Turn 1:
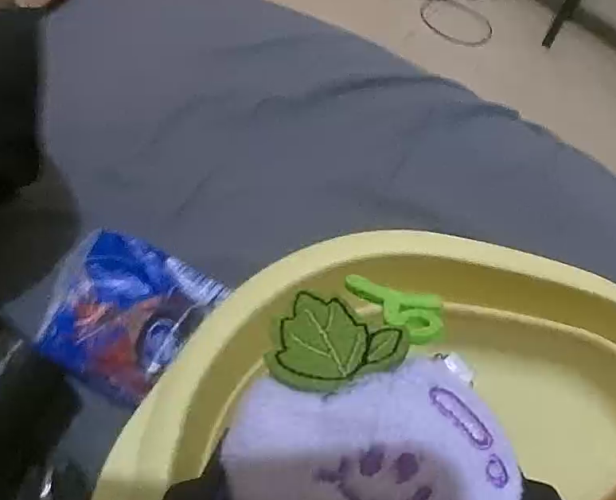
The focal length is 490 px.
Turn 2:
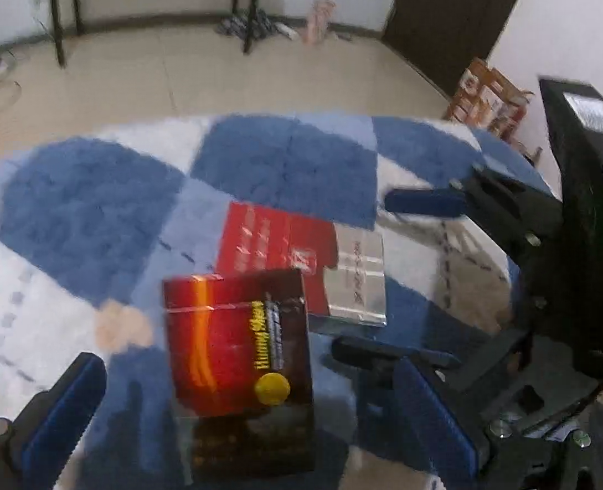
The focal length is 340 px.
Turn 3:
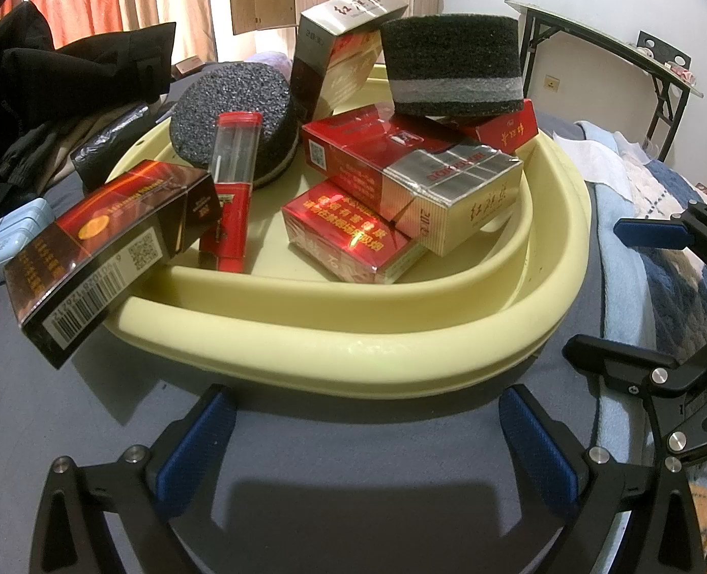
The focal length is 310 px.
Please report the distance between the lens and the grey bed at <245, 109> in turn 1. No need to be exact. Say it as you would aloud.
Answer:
two hundred fifty-one millimetres
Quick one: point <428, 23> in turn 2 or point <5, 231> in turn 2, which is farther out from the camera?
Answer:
point <428, 23> in turn 2
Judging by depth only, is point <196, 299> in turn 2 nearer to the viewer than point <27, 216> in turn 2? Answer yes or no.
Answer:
yes
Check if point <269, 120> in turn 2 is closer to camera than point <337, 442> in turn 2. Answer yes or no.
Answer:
no
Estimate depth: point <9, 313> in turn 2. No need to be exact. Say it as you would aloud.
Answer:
one hundred twenty-three millimetres
